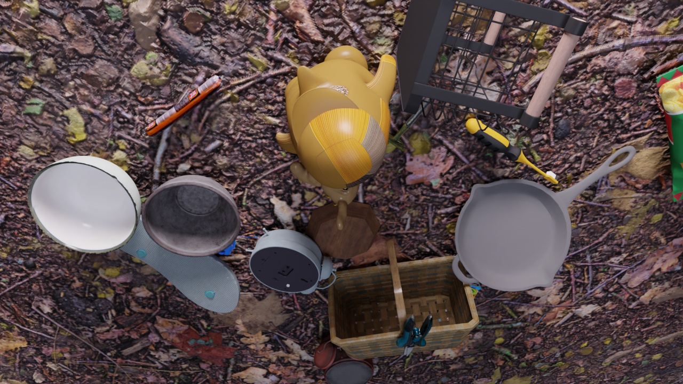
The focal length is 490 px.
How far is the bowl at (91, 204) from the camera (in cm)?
73.2
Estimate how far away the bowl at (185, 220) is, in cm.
76.7
